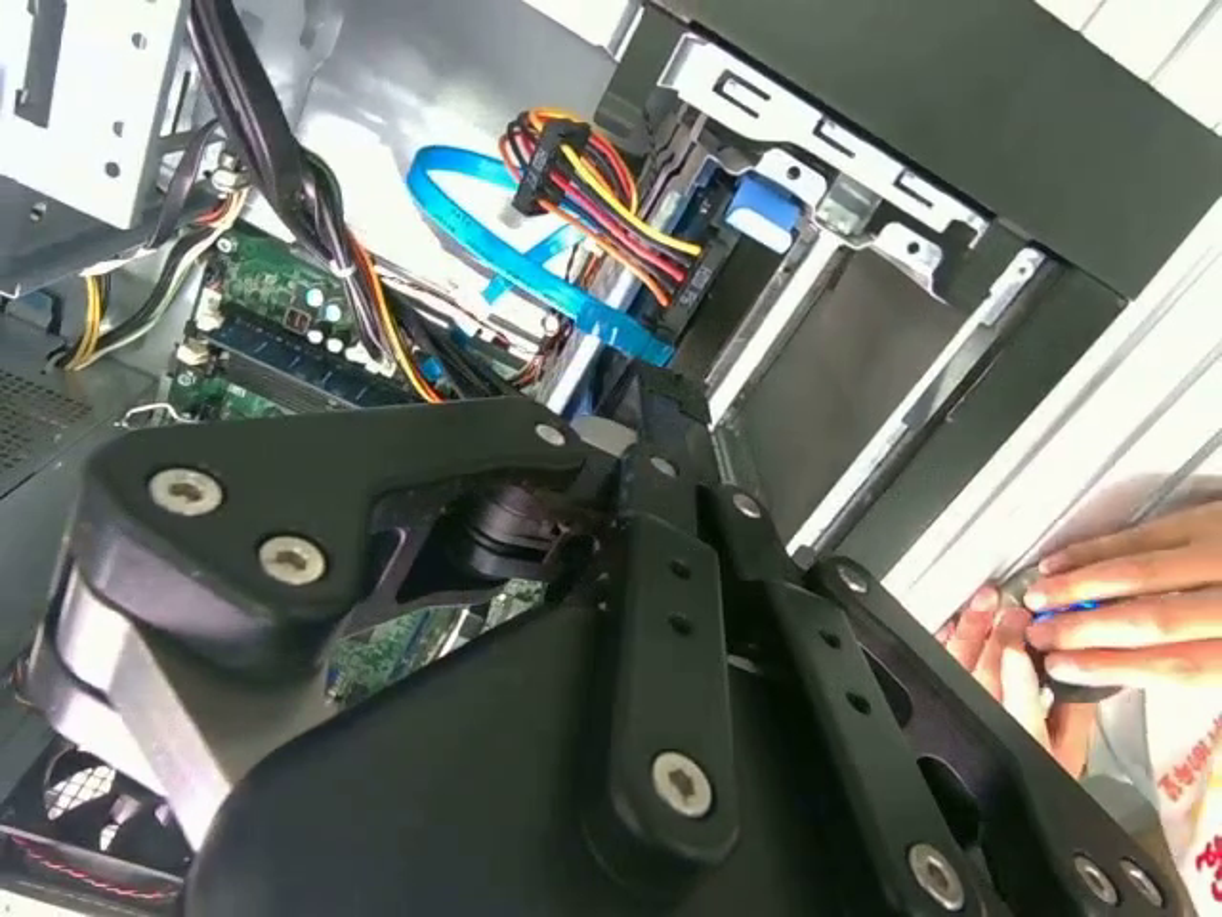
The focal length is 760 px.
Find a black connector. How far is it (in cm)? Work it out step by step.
Pixel: (537, 186)
Edges: (530, 214), (571, 122)
Span in the image = √((571 − 530)² + (214 − 122)²) = 101 px
Physical span ≈ 2.5 cm
Depth = focal length × physical span ÷ span in the image = 760 × 2.5 ÷ 101 = 18.8 cm
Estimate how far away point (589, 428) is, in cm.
12.9
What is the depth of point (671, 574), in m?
0.089
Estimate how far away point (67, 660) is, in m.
0.071
